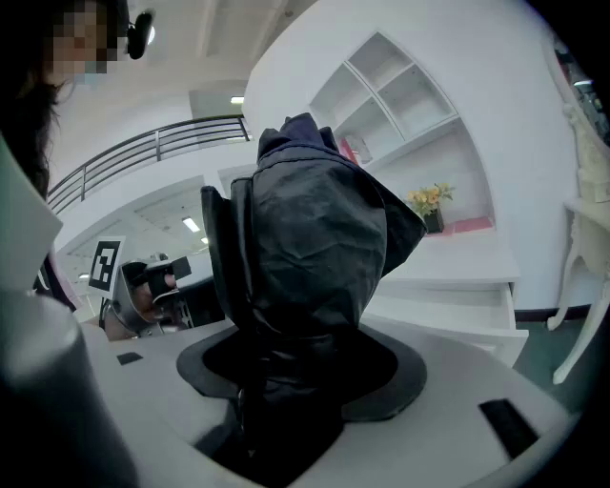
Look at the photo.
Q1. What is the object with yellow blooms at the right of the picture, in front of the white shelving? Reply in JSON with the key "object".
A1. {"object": "potted flowers"}

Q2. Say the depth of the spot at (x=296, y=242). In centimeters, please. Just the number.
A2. 7.8

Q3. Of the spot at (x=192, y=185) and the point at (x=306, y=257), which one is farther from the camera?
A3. spot at (x=192, y=185)

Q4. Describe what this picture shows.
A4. A fisheye view of a white room with dark fabric bunched up in the middle, built-in shelves and a desk behind it, a railing on an upper level, and a person partly visible at the left.

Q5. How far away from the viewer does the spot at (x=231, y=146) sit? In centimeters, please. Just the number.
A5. 182.9

